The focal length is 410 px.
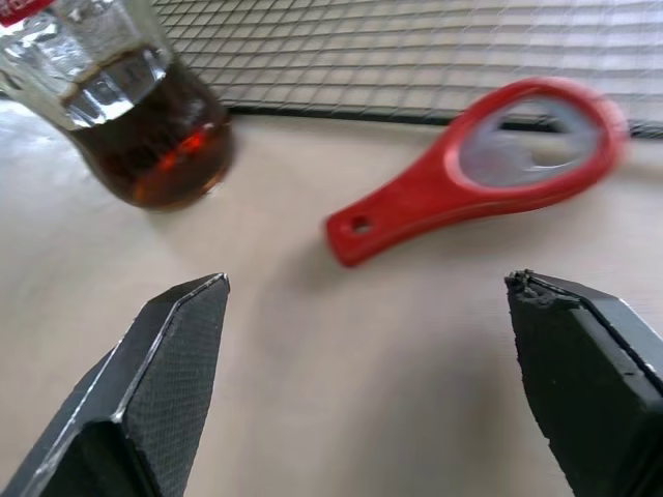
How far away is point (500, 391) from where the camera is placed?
89 millimetres

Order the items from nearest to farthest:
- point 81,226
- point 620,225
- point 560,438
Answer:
point 560,438, point 620,225, point 81,226

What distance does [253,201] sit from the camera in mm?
154

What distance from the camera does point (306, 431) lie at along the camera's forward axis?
0.103 meters

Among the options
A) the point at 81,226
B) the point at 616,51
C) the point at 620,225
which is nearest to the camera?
the point at 620,225

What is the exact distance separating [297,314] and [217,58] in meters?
0.153

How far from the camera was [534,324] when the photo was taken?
83mm

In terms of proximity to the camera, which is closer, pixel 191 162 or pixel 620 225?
pixel 620 225

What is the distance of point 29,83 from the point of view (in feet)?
0.419

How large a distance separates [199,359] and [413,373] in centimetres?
5.2

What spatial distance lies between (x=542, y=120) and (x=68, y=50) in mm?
148

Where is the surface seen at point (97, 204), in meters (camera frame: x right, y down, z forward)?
(-0.104, -0.019, 0.184)

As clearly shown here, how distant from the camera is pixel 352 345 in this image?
0.112 metres

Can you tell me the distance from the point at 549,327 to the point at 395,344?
0.133ft

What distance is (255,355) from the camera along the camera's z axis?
0.384 ft

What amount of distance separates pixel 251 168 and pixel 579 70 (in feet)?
0.400

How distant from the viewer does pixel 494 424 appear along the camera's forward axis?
8.5 centimetres

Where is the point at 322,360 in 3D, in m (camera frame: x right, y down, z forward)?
(-0.001, 0.031, 0.112)

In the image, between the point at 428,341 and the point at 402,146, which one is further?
the point at 402,146

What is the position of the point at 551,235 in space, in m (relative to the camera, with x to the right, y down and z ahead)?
(0.060, -0.003, 0.109)

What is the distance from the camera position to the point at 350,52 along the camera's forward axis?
180 millimetres

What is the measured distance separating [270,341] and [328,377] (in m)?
0.021

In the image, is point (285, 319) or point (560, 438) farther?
point (285, 319)
